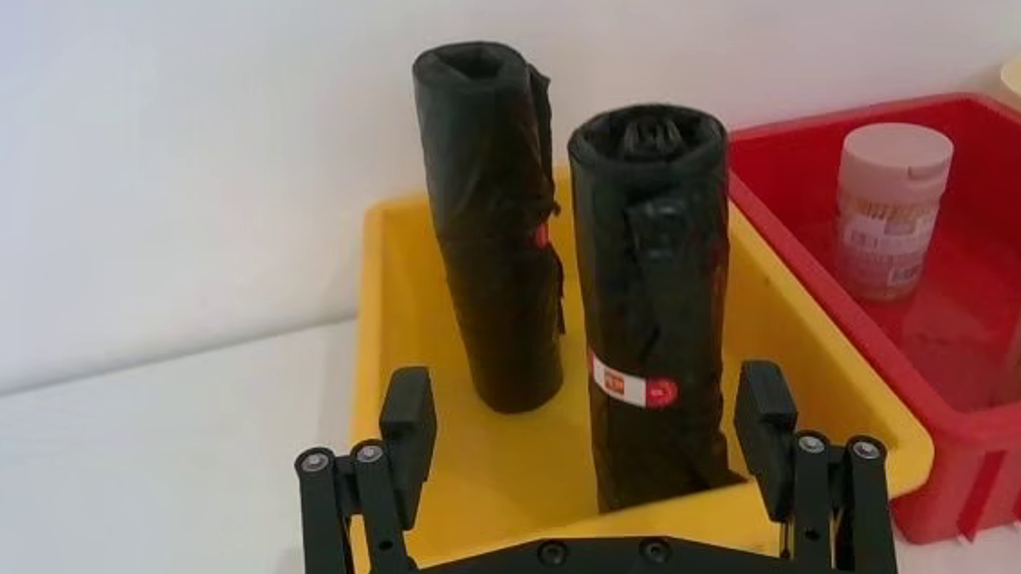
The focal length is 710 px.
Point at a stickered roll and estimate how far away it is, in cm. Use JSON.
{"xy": [648, 307], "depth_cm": 19.1}
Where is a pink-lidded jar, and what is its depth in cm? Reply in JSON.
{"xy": [895, 208], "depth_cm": 34.0}
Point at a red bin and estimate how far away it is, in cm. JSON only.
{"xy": [964, 497], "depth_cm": 25.0}
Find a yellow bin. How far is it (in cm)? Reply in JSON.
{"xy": [390, 278], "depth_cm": 34.0}
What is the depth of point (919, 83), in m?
0.439
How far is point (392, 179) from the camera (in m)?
0.369
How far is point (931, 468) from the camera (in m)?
0.235
